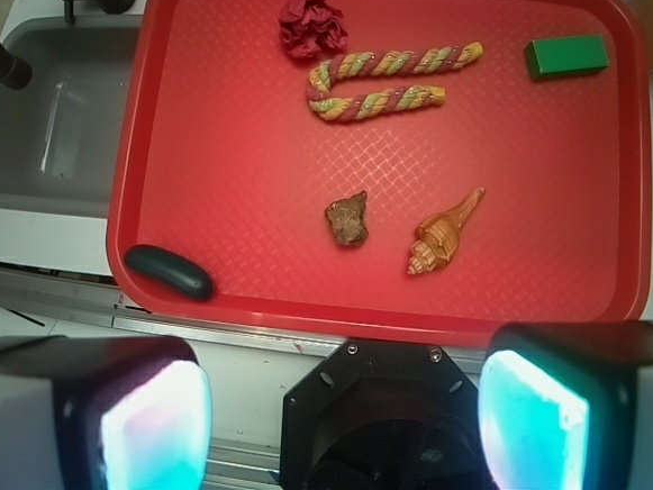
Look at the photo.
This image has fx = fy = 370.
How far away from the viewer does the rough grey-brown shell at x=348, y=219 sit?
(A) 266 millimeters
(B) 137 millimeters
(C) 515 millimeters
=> (A)
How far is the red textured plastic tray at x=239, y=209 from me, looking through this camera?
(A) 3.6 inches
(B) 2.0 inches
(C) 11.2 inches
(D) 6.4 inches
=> (C)
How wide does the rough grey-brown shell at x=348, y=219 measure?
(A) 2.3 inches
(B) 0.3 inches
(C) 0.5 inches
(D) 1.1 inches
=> (D)
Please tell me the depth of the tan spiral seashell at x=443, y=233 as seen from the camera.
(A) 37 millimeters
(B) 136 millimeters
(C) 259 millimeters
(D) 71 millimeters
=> (C)
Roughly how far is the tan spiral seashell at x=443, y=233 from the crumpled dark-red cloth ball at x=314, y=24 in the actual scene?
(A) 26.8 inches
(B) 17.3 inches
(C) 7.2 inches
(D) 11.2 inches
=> (C)
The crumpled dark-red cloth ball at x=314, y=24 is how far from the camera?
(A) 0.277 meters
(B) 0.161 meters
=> (A)
